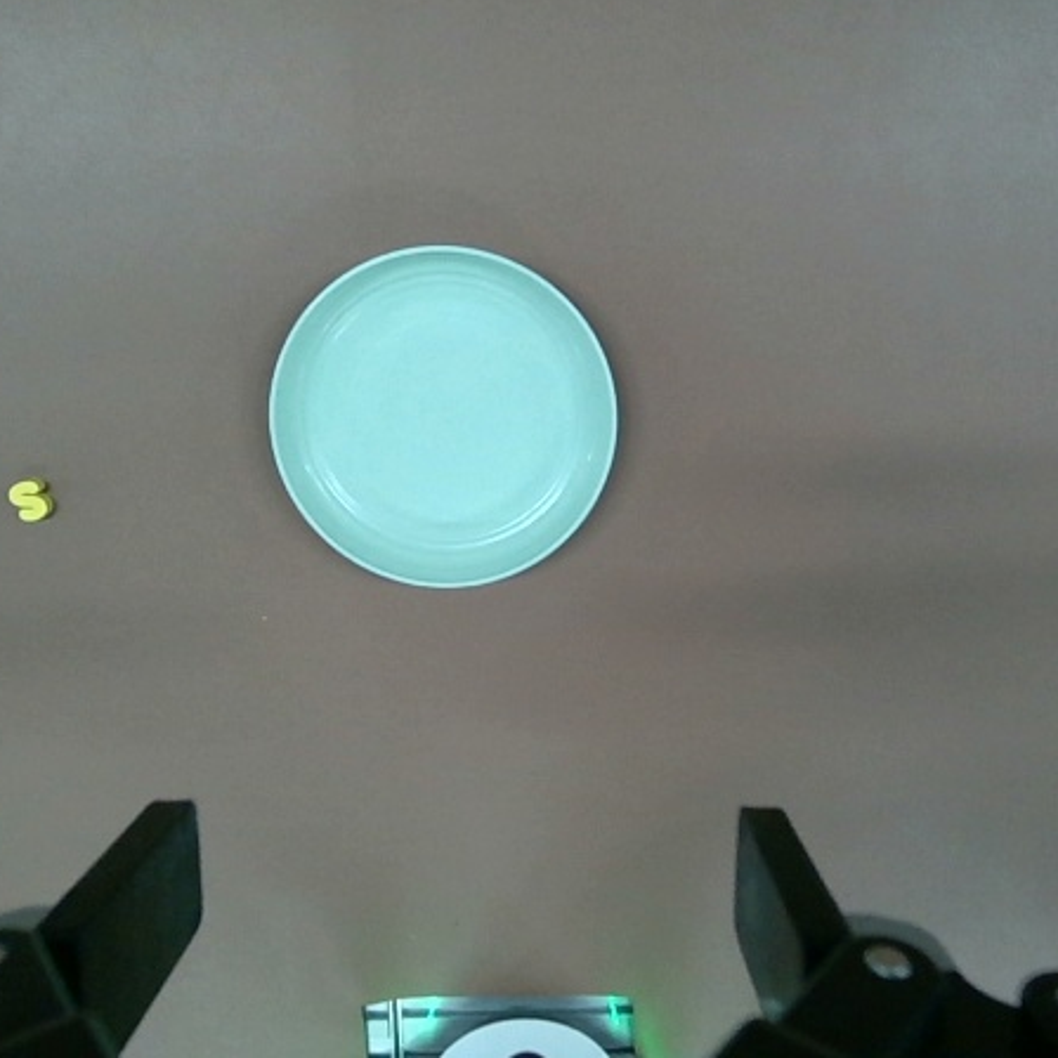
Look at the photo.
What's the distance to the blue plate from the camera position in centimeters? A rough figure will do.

About 54cm.

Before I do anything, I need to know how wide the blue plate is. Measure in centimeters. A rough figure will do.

About 20cm.

